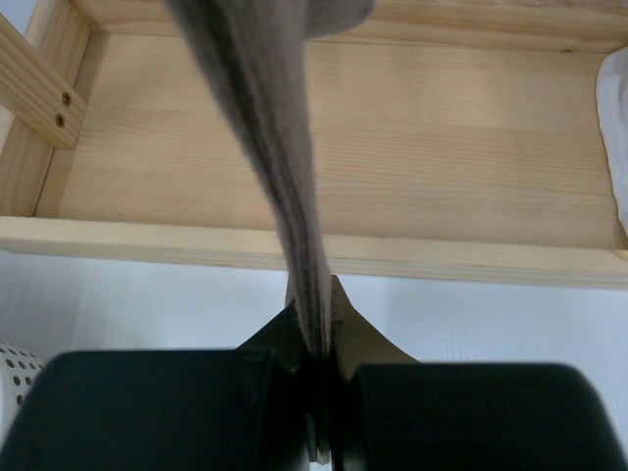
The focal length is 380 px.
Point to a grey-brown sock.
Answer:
(280, 167)

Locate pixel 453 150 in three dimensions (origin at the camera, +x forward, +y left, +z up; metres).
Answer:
(0.324, -0.114, 0.072)

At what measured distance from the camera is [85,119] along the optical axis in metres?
0.338

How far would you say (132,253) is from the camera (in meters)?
0.278

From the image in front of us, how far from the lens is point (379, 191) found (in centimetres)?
31.4

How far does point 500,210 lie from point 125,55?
1.199 ft

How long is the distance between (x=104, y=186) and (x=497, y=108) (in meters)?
0.345

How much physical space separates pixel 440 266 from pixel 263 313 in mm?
133

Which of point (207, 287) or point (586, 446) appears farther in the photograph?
point (207, 287)

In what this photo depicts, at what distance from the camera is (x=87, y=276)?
30.0cm

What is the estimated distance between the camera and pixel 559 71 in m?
0.346

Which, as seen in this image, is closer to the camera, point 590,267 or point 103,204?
point 590,267

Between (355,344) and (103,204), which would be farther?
(103,204)

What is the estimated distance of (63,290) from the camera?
0.297 metres

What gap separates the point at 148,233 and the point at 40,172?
0.452 feet

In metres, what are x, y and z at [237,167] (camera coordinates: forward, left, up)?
(0.322, 0.068, 0.058)

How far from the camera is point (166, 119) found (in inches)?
13.28

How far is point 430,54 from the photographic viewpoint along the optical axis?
353mm
